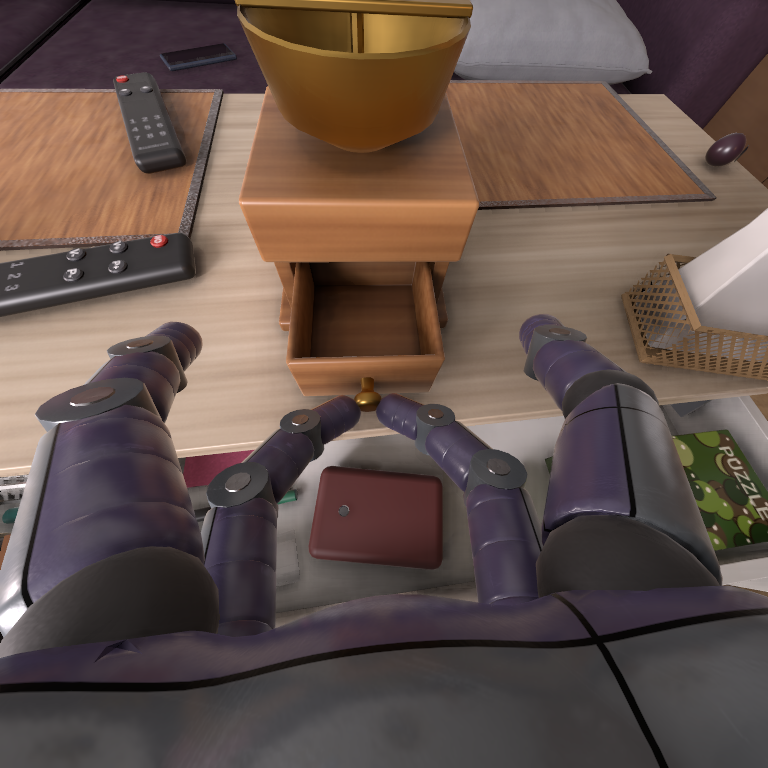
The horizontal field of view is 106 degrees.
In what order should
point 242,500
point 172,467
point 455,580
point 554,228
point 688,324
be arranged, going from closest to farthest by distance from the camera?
point 172,467 → point 242,500 → point 688,324 → point 554,228 → point 455,580

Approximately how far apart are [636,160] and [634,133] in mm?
67

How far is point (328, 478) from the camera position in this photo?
34.0 centimetres

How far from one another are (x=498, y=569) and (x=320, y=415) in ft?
0.319

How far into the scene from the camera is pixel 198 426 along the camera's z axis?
0.625 feet

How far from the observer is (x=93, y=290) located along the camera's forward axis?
220mm

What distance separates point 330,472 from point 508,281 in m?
0.277

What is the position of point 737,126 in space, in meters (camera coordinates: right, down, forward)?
(1.455, -1.060, 1.187)

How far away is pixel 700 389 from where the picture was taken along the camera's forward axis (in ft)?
0.721

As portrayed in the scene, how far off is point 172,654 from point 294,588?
373 millimetres

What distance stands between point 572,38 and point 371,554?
3.189ft

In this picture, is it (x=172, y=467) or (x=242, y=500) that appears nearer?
(x=172, y=467)

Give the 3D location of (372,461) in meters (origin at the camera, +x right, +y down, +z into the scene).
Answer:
(-0.016, 0.106, 0.395)

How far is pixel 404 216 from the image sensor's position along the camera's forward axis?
148mm

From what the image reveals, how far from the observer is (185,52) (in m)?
0.646

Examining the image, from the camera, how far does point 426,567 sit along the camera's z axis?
31.0 centimetres

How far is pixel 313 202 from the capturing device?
14.0 cm

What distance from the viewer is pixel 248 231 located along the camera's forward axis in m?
0.271

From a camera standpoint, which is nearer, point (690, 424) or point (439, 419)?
point (439, 419)

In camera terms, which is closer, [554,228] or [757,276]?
[757,276]

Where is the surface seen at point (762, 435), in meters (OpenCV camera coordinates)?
(0.449, 0.061, 0.342)

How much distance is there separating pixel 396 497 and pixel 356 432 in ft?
0.571

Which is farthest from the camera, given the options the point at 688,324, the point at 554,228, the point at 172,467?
the point at 554,228
